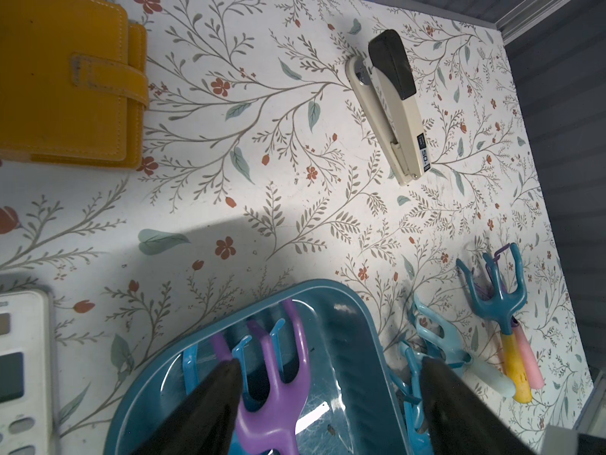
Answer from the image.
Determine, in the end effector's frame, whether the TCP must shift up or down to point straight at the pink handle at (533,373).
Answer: Down
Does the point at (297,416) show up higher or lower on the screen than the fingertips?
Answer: Lower
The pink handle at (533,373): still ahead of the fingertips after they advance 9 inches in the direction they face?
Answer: No
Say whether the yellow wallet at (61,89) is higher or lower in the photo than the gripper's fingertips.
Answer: Higher
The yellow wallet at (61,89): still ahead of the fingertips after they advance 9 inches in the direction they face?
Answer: No
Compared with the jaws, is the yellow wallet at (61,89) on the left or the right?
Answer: Left
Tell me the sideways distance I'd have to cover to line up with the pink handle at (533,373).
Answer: 0.298 metres to the right
